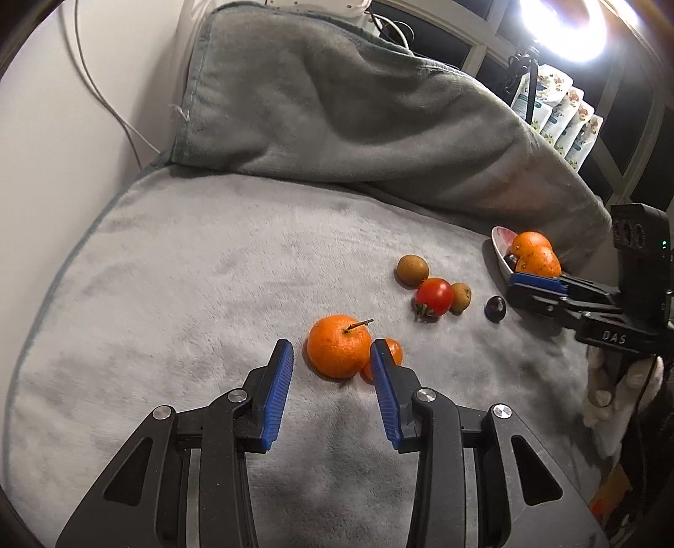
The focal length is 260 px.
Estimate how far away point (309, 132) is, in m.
0.247
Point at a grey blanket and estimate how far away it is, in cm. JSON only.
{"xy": [179, 294], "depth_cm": 14.8}
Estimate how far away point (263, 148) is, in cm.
24.9
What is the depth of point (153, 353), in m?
0.116
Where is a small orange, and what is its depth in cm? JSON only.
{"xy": [338, 350], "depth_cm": 13.4}
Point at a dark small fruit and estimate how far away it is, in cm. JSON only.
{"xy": [495, 309], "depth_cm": 21.9}
